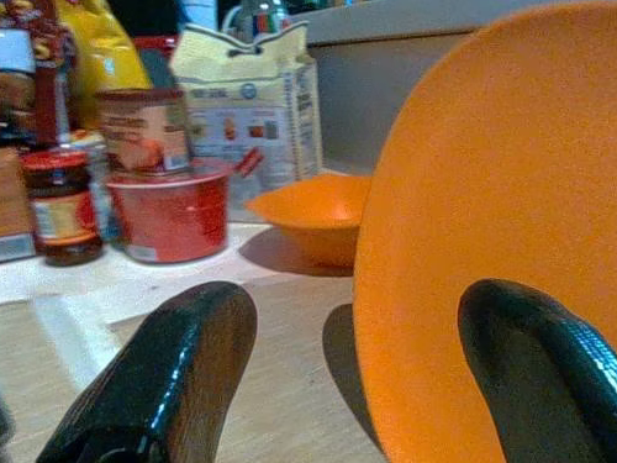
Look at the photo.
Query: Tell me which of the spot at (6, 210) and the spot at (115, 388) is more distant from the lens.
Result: the spot at (6, 210)
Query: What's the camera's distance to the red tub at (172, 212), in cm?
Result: approx. 48.5 cm
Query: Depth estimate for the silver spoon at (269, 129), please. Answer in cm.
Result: I'd need a view that shows the silver spoon, and this one doesn't.
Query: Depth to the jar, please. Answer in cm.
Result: approx. 49.6 cm
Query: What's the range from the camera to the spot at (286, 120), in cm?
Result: approx. 55.3 cm
